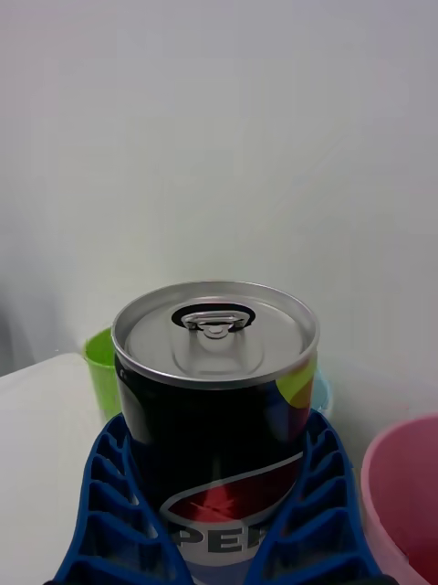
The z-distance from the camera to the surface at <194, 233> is 0.491m.
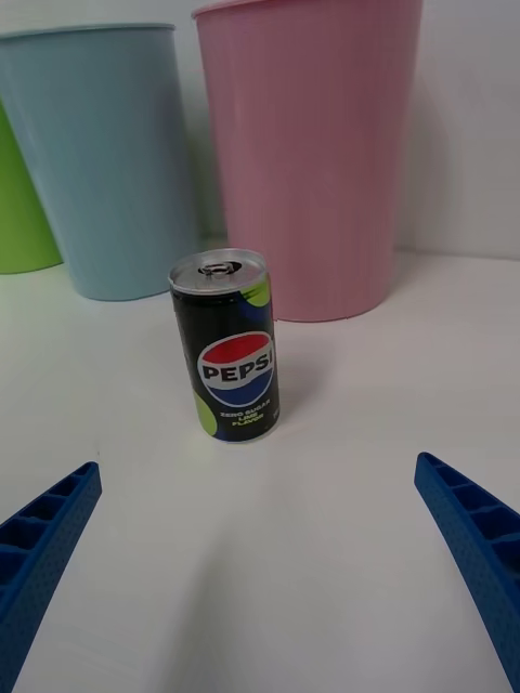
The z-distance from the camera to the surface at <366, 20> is 0.246m.
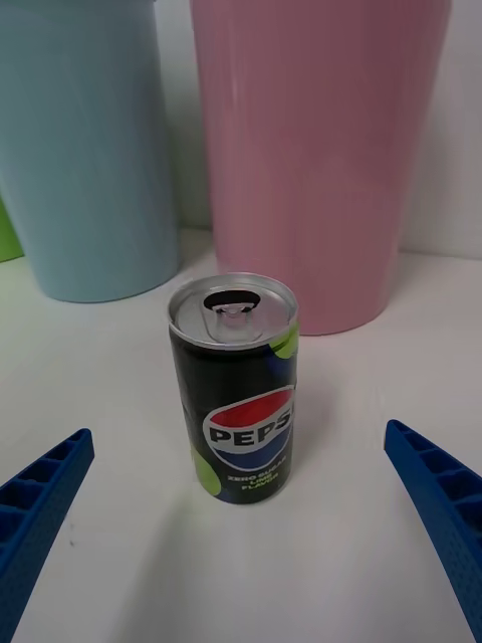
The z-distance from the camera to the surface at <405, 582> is 0.163m.
